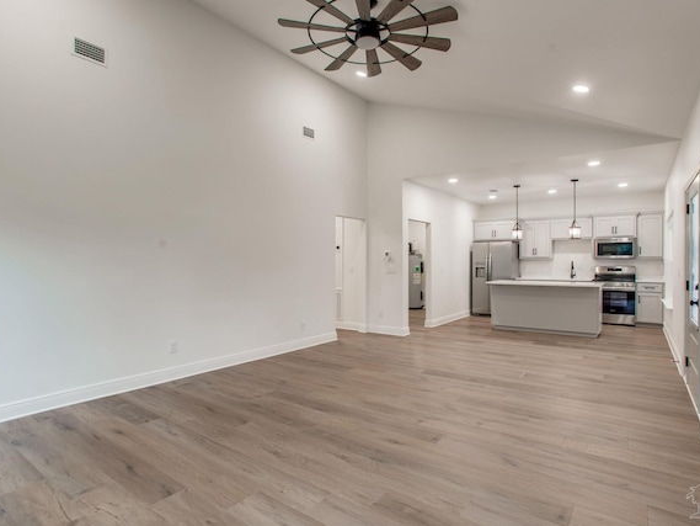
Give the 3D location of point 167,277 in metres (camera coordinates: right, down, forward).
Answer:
(-1.95, 0.16, 4.42)

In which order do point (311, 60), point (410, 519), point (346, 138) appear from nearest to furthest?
1. point (410, 519)
2. point (311, 60)
3. point (346, 138)

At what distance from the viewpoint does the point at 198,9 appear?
4681 millimetres

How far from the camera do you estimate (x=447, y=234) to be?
8.58 meters

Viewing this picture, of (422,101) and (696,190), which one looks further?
(422,101)

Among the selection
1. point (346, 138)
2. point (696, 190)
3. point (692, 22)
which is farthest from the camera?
point (346, 138)

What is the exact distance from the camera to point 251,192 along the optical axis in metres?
5.29

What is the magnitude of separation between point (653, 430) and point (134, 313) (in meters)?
4.68

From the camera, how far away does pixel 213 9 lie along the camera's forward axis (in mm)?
4727

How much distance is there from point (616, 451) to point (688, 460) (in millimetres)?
402

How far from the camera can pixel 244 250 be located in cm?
521

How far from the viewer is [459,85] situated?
16.5 feet

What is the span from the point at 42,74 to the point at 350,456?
158 inches

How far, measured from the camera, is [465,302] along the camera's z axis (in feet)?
31.1

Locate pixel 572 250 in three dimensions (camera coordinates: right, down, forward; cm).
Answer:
(504, -28, 906)

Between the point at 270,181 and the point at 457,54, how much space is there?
2783mm

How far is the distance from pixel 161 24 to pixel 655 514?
5.67m

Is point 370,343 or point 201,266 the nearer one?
point 201,266

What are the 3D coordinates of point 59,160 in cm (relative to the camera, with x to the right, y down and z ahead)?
(-255, -90, 365)

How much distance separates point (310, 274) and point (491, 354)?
284 cm

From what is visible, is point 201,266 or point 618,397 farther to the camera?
point 201,266

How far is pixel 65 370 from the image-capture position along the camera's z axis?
371 centimetres

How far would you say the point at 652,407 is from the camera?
3.54 m
